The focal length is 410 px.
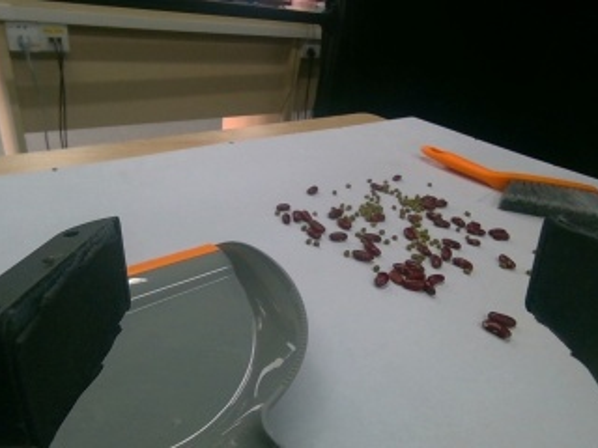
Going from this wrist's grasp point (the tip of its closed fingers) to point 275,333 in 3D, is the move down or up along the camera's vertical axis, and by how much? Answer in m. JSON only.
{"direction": "down", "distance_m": 0.057}

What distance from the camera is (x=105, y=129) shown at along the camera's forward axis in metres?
1.485

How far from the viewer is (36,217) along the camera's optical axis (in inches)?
11.70

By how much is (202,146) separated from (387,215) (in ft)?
0.757

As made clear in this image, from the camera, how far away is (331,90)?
1.578 m

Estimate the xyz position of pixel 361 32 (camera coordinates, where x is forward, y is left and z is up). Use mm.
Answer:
(1392, -212, 656)

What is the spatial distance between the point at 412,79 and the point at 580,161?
1.762ft

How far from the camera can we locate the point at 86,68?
4.395 ft

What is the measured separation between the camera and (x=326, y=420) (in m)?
0.185

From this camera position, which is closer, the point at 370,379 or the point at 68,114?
the point at 370,379

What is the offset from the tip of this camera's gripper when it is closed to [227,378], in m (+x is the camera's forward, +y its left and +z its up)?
(0.086, 0.041, -0.074)

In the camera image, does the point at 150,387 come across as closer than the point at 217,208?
Yes

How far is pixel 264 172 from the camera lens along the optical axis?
0.435 m

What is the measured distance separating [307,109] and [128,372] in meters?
1.820

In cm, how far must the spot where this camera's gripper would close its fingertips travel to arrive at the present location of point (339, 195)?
30.1

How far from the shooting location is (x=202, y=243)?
0.299 metres

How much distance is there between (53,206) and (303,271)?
0.207m

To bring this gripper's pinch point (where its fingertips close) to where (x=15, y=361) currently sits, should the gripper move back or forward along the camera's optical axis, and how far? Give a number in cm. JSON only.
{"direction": "back", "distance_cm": 5.8}

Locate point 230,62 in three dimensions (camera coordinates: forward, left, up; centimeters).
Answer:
(163.2, 27.8, 65.5)

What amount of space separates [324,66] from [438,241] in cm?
137.4

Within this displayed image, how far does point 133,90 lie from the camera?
57.74 inches

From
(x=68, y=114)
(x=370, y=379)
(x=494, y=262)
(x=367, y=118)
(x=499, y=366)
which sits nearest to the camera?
(x=370, y=379)

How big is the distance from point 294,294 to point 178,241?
11.9 centimetres

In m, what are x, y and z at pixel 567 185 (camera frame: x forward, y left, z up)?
(0.486, -0.315, 0.045)

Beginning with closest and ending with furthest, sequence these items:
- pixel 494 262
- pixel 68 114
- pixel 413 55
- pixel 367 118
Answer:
1. pixel 494 262
2. pixel 367 118
3. pixel 413 55
4. pixel 68 114

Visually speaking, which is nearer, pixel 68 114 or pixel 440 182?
pixel 440 182

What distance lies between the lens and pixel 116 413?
0.171 meters
